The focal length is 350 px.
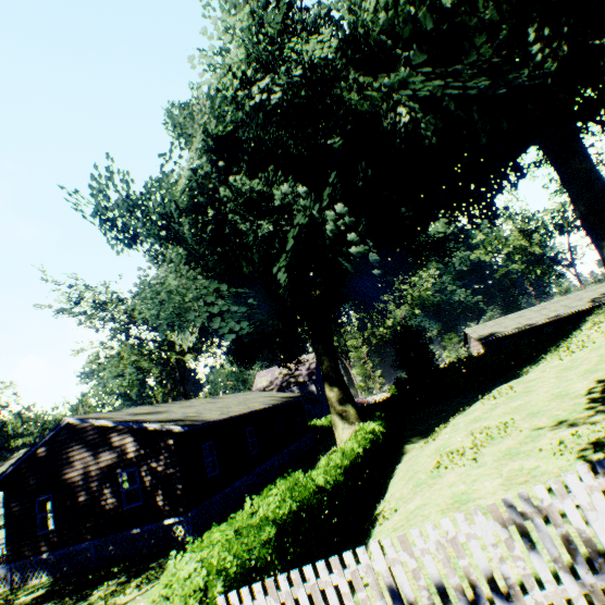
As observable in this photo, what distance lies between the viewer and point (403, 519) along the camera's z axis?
8.26 metres

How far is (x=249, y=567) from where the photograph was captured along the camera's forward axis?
5.98 m

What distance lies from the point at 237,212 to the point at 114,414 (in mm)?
12517

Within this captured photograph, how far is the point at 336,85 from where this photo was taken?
1497 centimetres

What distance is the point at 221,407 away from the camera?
73.3 feet

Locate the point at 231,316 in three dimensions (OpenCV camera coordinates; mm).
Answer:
(-3995, 751, 19592)

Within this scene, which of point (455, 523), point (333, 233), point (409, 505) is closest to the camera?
point (455, 523)

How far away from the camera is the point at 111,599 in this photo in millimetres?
11434

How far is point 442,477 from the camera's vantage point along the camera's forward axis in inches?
357

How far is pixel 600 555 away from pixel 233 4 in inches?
700

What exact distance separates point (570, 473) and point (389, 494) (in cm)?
851

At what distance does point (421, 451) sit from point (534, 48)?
14.4 meters

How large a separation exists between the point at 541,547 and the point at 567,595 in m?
1.38

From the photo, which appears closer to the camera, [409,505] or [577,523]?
[577,523]

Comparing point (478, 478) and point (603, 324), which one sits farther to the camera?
point (603, 324)

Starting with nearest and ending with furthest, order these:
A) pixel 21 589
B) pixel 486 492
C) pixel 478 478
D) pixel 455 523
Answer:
pixel 455 523
pixel 486 492
pixel 478 478
pixel 21 589

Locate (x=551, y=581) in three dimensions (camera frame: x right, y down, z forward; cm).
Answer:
(280, 314, 393)

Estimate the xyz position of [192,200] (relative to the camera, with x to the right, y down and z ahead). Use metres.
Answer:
(-5.44, -5.01, 17.15)

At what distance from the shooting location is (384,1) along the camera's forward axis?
489 inches

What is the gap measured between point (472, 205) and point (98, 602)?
1055 inches

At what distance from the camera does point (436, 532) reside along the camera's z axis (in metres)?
4.33

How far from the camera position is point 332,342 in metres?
24.1

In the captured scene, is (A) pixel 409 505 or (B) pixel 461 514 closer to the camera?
(B) pixel 461 514
